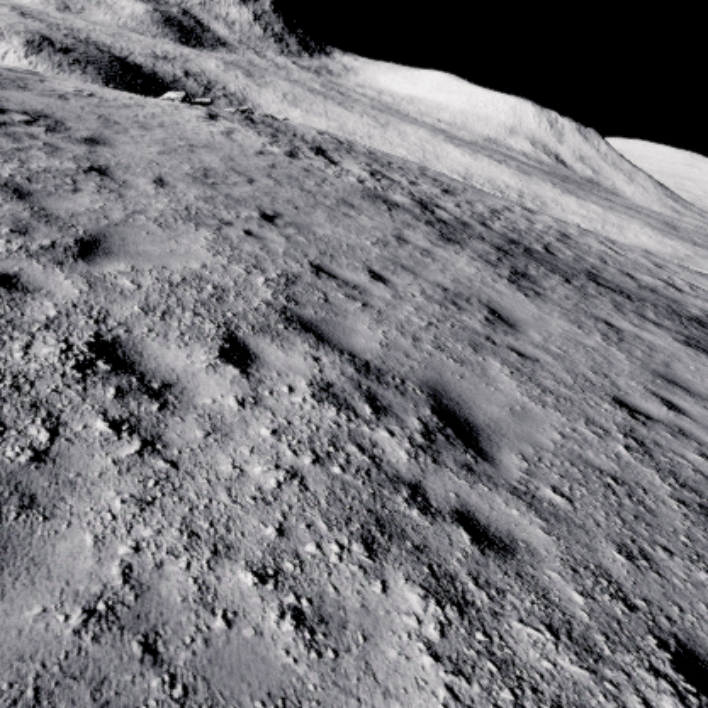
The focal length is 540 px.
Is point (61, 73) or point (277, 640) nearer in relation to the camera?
point (277, 640)

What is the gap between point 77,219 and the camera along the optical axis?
20.1 feet

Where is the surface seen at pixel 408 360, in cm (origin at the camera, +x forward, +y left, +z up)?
(565, -52, -7)

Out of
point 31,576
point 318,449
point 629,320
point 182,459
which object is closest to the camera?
point 31,576

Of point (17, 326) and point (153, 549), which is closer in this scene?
point (153, 549)

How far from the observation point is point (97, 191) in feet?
24.2

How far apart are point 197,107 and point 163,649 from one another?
23025 millimetres

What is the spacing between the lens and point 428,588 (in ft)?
9.52

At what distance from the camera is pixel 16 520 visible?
2315mm

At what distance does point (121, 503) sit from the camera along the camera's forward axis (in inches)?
104

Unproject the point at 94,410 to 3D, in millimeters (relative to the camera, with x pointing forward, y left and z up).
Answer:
(3206, 1624, -349)

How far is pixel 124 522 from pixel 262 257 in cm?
504

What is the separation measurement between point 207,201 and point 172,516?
7246 mm

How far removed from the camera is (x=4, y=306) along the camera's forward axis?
3.90 m

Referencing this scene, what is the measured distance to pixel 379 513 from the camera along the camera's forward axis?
3297 mm

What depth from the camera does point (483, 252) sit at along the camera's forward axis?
12.9m

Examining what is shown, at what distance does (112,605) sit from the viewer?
2.14 meters

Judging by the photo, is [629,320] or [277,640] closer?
[277,640]

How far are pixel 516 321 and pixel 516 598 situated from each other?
6.00 m

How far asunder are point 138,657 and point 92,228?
5.34 meters

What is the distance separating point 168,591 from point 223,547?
38 centimetres

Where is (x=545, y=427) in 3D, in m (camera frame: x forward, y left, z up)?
(5.38, -1.77, -0.69)

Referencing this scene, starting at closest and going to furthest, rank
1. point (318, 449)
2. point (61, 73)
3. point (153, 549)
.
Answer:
1. point (153, 549)
2. point (318, 449)
3. point (61, 73)
